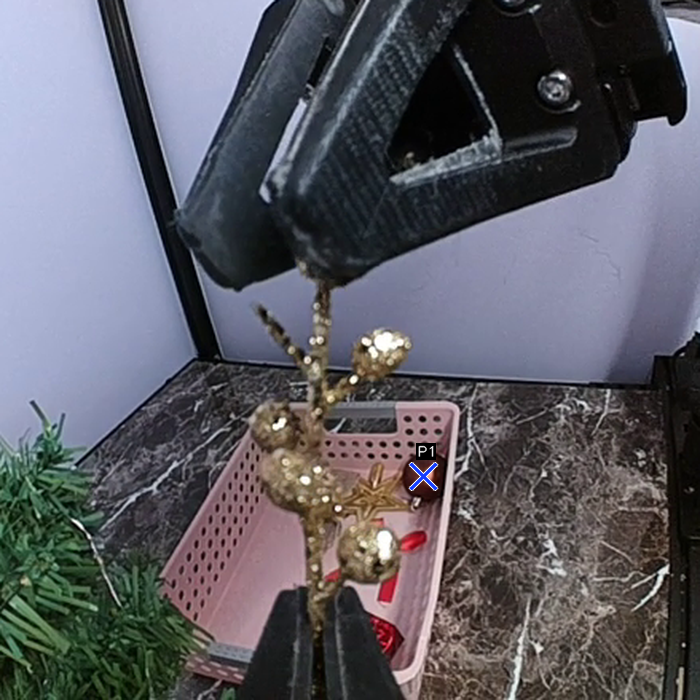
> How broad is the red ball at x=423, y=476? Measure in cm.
3.9 centimetres
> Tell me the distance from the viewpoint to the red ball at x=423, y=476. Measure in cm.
48.9 centimetres
